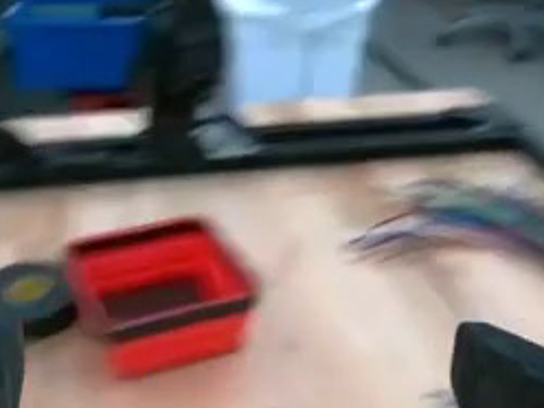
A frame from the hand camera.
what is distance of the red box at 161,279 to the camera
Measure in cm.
Roughly 55.0 centimeters from the viewpoint.
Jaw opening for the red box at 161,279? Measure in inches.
About 4.7 inches, judging by the image.
